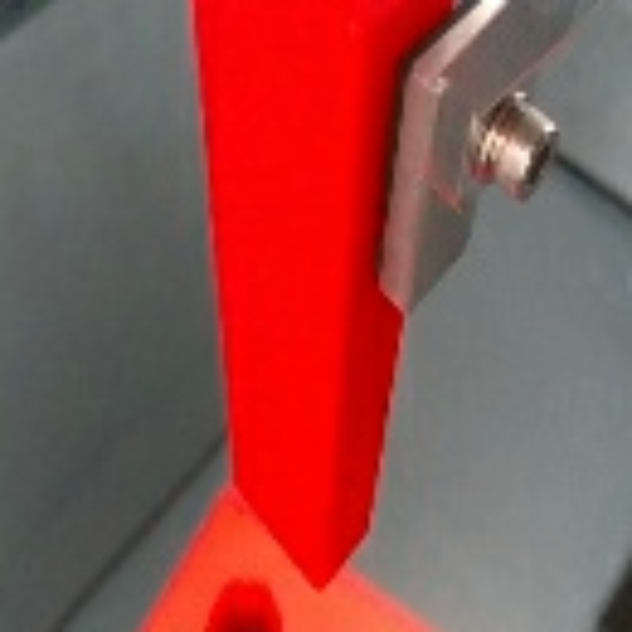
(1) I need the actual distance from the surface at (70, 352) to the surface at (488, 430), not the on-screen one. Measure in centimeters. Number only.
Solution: 25.0
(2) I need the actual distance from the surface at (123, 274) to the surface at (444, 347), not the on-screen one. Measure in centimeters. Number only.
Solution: 20.9
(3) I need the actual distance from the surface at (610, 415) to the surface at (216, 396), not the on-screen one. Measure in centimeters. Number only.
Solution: 24.3
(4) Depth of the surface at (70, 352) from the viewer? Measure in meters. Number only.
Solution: 0.402
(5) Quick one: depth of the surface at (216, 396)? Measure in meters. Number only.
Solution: 0.453
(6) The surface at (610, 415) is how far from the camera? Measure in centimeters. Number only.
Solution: 47.9
